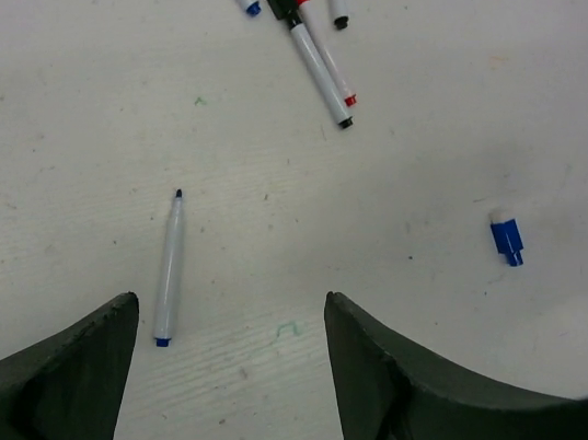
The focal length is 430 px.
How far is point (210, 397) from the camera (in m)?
0.246
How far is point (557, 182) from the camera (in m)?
0.326
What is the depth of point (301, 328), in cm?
26.3
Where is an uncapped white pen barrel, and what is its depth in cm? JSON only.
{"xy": [169, 270], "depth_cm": 24.2}
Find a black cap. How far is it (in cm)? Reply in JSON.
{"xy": [281, 2], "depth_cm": 26.2}
